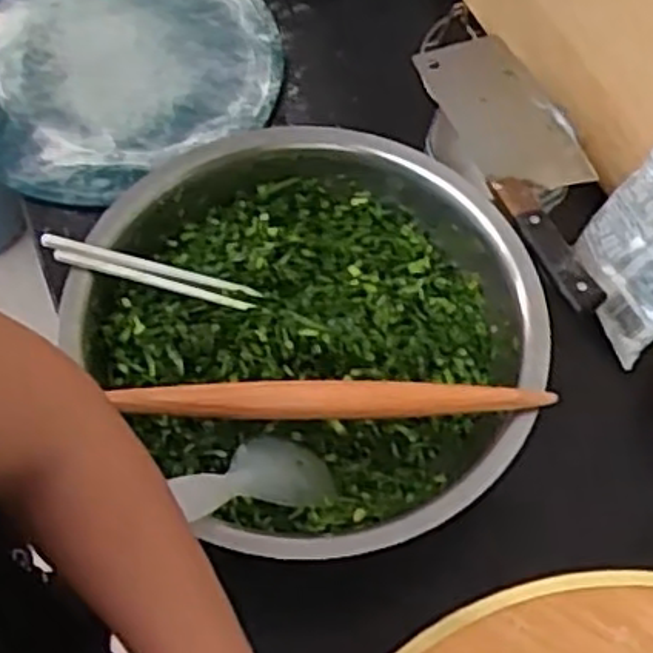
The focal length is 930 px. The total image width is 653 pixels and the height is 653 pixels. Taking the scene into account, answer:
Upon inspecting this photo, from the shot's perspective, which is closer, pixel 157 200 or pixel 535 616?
pixel 535 616

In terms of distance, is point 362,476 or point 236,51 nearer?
point 362,476

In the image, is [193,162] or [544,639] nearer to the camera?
[544,639]

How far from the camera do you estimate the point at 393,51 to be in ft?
3.064

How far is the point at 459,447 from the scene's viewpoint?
2.323ft

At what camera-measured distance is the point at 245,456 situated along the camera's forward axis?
0.646m

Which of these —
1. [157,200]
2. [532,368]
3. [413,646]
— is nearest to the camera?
[413,646]

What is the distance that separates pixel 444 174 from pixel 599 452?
0.262m

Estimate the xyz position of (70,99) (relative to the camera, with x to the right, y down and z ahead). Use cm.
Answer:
(-24.2, -21.5, 87.0)

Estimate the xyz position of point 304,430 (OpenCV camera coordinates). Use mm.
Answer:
(-17, 77, 696)

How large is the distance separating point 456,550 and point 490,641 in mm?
183

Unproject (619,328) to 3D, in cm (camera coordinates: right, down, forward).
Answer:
(23.9, 0.2, 76.1)

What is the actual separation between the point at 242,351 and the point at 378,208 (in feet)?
0.583

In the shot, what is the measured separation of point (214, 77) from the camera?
2.937ft

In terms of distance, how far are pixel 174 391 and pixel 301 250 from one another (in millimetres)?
175

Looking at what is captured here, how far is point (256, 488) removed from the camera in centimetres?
62.9

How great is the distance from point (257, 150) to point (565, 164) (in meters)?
0.249

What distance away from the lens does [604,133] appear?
2.802 ft

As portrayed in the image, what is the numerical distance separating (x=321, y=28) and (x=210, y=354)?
0.429m

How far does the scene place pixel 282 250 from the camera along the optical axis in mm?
732

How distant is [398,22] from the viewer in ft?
3.191

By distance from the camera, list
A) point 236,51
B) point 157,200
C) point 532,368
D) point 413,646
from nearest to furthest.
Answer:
point 413,646, point 532,368, point 157,200, point 236,51

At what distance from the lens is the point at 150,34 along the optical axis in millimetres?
919
